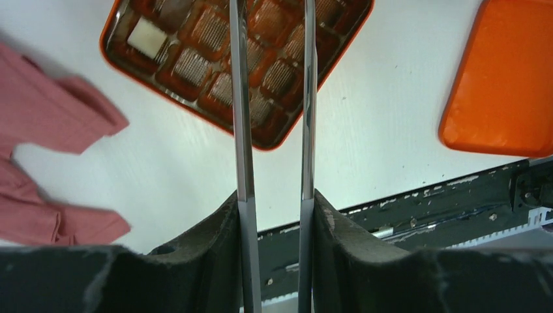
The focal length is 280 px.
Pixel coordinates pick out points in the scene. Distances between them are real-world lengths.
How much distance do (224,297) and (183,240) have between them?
22 mm

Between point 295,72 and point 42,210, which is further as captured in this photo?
point 42,210

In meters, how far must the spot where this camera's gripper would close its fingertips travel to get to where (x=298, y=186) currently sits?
0.223

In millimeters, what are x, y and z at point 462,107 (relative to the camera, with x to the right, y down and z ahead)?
(229, -63, 352)

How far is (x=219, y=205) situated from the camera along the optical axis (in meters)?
0.365

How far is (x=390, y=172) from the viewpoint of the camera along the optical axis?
0.379 meters

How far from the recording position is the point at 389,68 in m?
0.328

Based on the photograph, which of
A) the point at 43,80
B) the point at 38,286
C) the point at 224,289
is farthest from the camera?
the point at 43,80

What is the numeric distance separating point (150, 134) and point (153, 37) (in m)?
0.109

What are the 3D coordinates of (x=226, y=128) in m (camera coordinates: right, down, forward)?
(-0.053, -0.029, 0.276)

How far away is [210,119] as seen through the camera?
0.270 m

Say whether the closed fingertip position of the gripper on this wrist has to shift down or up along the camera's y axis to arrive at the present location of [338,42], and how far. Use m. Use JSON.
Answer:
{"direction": "up", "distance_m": 0.127}

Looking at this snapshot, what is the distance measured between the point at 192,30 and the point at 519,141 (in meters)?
0.439

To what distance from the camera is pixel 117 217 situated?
0.351 m

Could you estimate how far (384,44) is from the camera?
31.7 cm

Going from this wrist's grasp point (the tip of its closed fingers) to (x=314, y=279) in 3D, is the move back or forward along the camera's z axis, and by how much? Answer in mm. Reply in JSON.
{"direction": "back", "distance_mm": 30}

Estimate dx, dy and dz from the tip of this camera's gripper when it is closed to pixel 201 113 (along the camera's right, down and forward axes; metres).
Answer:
(-0.073, -0.061, 0.119)

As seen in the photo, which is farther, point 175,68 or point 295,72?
point 295,72

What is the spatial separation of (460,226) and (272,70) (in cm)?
36.6

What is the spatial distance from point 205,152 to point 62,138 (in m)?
0.146

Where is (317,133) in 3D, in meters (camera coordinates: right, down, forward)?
(0.045, -0.030, 0.346)

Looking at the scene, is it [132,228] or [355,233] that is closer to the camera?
[355,233]

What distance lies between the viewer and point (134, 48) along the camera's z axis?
267 mm

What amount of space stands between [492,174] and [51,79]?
21.59 inches

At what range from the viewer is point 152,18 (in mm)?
256

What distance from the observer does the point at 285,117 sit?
0.284 meters

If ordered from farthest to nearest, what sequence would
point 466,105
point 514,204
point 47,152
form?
point 514,204
point 466,105
point 47,152
